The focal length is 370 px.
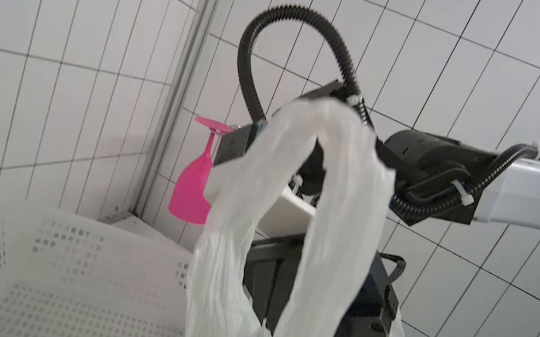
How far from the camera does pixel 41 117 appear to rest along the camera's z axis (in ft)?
1.737

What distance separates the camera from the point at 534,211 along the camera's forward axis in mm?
344

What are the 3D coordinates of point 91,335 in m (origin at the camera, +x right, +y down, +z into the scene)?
(-0.248, 0.217, 0.482)

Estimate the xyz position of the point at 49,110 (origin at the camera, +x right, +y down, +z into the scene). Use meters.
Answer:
(-0.340, -0.084, 0.538)

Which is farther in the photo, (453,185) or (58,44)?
(58,44)

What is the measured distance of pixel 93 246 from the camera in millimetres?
536

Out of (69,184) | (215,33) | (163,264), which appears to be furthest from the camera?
(215,33)

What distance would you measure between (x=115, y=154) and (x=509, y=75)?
0.745 m

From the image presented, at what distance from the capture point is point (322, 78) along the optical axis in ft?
2.484

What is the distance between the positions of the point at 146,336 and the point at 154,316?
3.9 cm

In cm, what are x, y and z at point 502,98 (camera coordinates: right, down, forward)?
(40.0, -11.4, 68.6)

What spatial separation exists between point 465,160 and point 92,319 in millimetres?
505

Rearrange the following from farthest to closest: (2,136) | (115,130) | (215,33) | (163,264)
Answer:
(215,33), (115,130), (163,264), (2,136)

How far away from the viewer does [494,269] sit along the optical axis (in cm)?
71.7

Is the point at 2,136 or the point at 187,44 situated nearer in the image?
the point at 2,136

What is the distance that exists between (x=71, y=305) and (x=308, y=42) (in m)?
0.614

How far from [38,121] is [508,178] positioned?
58.8 centimetres

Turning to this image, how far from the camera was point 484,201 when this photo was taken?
330mm

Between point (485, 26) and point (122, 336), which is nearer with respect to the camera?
point (122, 336)

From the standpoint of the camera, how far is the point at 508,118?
0.686 metres

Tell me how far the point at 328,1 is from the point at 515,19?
0.316m

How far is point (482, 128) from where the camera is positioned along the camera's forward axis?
0.698 m

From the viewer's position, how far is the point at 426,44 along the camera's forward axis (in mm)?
710
